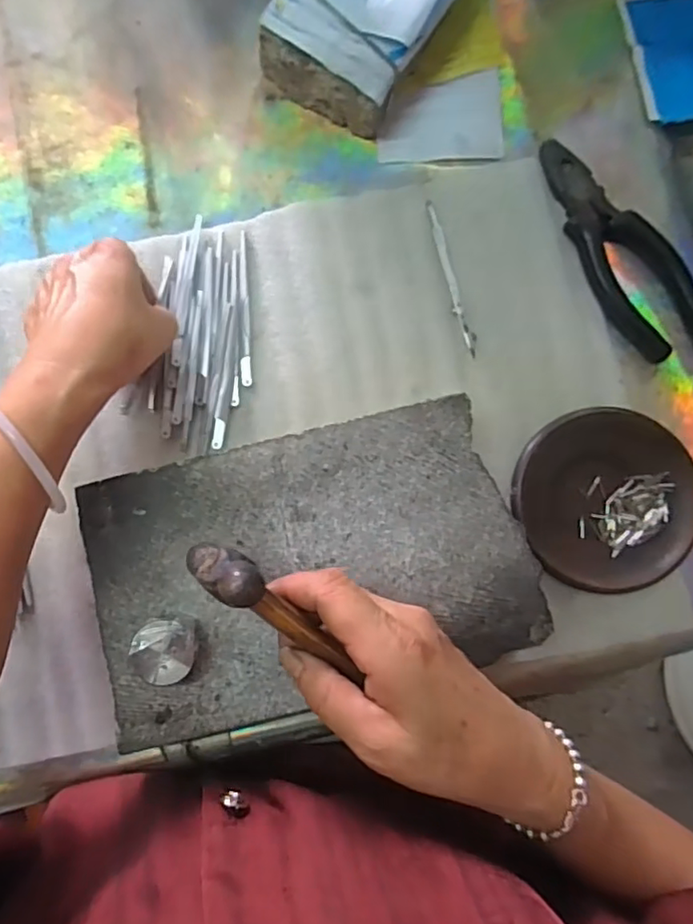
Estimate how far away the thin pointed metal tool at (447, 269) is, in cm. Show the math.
Edge pixels: (426, 202), (474, 357)
Physical span parallel to the image plane ≈ 10.6 cm
Apparent span = √((474 - 426)² + (357 - 202)²) = 162 px
Focal length ≈ 590 px
Depth = focal length · physical span / apparent span = 590 · 10.6 / 162 = 38.6 cm
